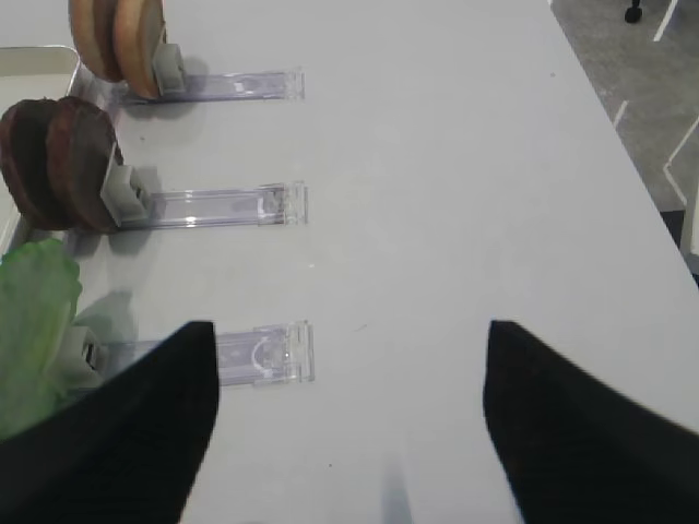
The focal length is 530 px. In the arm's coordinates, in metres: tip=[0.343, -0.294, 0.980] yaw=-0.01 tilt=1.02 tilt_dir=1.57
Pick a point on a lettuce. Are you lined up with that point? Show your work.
Lettuce: pixel (33, 316)
Where the gripper would land if lowered straight down: (354, 523)
Gap right in the image ~ -0.160 m
Gap up in the image ~ 0.080 m
Image right, in the arm's axes = (cos(yaw), sin(yaw)) = (cos(-0.01), sin(-0.01)) = (1.000, -0.010)
Image up, in the arm's axes = (-sin(yaw), cos(yaw)) = (0.010, 1.000)
Move = gap right * image right + gap up * image up = -0.160 * (1.000, -0.010) + 0.080 * (0.010, 1.000) = (-0.159, 0.082) m
New position = tip + move = (0.343, -0.294) + (-0.159, 0.082) = (0.184, -0.212) m
Length of the move = sqrt((-0.159)**2 + 0.082**2) = 0.179 m
Lined up (within 0.02 m)? 0.179 >= 0.02, so no
